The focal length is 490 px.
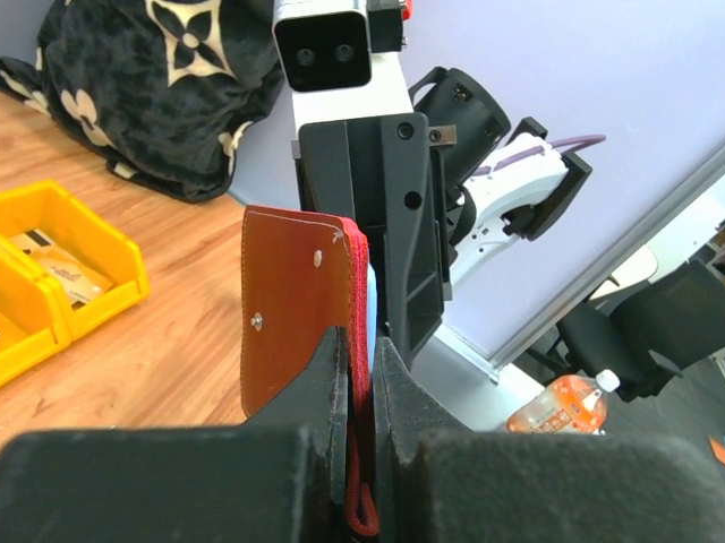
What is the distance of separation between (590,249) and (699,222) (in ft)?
10.899

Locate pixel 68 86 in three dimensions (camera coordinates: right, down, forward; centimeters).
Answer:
(-44.1, -27.8, 73.3)

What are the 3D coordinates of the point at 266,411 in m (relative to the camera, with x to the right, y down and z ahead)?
(-0.017, 0.024, 0.085)

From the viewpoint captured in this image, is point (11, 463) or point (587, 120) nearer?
point (11, 463)

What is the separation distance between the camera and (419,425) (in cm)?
7.8

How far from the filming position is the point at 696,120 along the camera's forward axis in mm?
703

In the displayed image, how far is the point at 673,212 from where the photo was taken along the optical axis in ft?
2.484

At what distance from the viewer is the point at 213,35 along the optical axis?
2.160 ft

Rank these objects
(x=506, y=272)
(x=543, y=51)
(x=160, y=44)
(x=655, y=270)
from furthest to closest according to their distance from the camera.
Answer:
1. (x=655, y=270)
2. (x=506, y=272)
3. (x=543, y=51)
4. (x=160, y=44)

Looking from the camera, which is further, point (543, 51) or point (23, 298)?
point (543, 51)

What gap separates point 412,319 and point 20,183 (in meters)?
0.684

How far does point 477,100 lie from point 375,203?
0.398ft

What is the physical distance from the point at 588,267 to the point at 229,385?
62.3cm

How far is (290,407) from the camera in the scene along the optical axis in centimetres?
8.6

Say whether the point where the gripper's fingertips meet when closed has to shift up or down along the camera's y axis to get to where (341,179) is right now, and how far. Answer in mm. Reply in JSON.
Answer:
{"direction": "up", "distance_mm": 61}

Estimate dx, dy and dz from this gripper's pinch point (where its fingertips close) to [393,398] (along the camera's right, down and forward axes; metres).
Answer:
(0.005, 0.003, -0.059)

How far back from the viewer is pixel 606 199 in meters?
0.789

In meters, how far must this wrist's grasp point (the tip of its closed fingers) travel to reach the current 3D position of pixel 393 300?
0.041

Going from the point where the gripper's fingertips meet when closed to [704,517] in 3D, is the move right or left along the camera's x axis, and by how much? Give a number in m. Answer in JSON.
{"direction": "right", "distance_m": 0.021}

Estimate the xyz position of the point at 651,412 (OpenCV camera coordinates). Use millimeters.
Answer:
(1915, 933, 3183)

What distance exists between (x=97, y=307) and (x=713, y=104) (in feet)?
2.813

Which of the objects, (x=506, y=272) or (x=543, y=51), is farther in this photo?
(x=506, y=272)

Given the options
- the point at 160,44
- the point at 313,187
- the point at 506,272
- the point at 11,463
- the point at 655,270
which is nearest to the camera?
the point at 11,463

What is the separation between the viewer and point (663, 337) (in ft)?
7.649

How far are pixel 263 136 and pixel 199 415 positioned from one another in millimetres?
538

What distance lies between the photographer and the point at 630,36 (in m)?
0.684

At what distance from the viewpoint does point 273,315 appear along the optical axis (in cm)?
18.5
